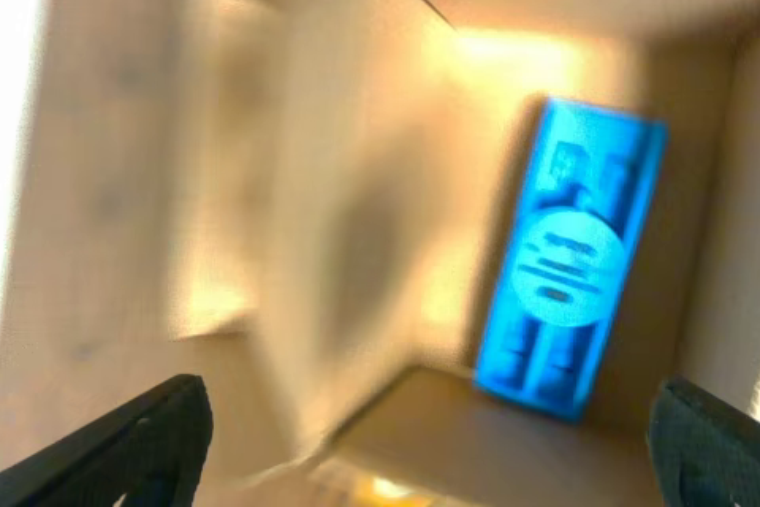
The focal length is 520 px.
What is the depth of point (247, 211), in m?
0.309
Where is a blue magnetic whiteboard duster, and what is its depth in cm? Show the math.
Pixel: (599, 144)
Edges: (530, 404), (609, 109)
Size in the image = √((609 - 530)² + (404 - 109)²) = 305 px
Physical size ≈ 14.5 cm
Distance from the camera = focal length × physical size / size in the image = 520 × 14.5 / 305 = 24.7 cm
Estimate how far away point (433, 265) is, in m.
0.277
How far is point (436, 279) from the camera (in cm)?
27.9
